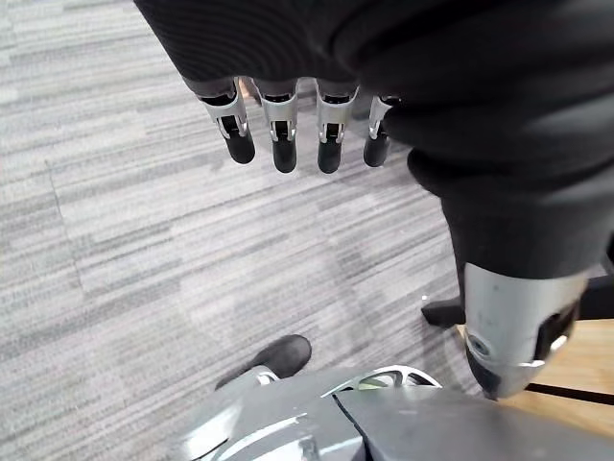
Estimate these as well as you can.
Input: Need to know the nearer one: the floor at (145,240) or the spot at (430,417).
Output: The spot at (430,417) sits closer.
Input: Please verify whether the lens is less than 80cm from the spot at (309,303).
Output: yes
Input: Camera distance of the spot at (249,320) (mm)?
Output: Somewhere near 585mm.
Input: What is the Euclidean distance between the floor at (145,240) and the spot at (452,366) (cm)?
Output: Roughly 70.8cm in a straight line.
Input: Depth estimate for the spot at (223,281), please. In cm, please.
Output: Maybe 59.8cm.
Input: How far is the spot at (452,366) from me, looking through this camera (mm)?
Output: Approximately 640mm.
